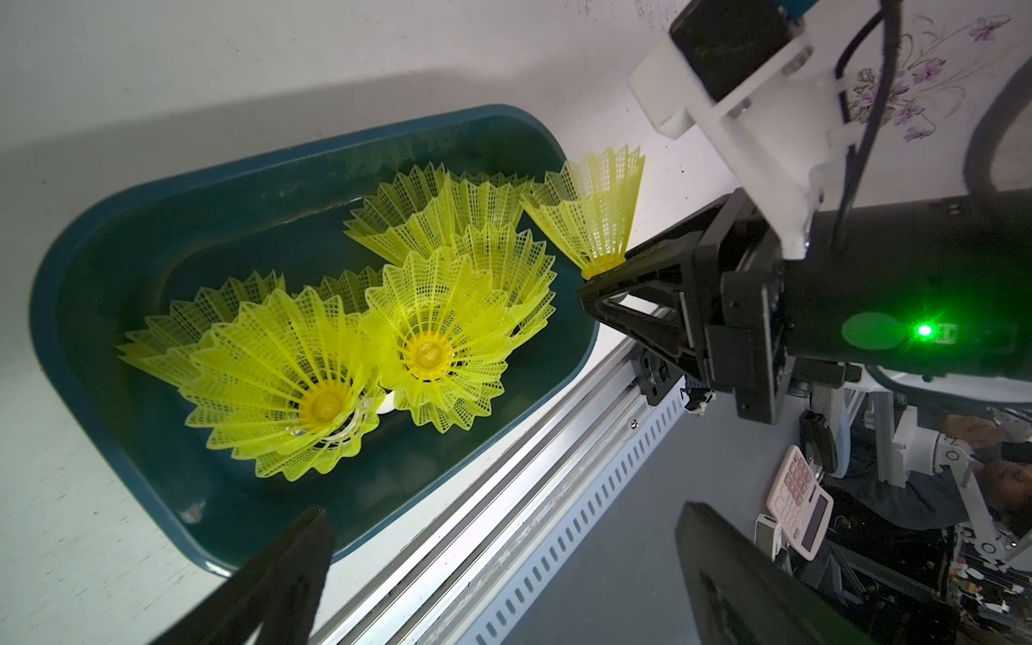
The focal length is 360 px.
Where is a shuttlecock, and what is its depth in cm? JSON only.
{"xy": [285, 395], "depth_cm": 16.2}
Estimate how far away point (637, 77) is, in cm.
13.7
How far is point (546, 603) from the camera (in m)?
0.34
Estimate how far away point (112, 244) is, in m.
0.13
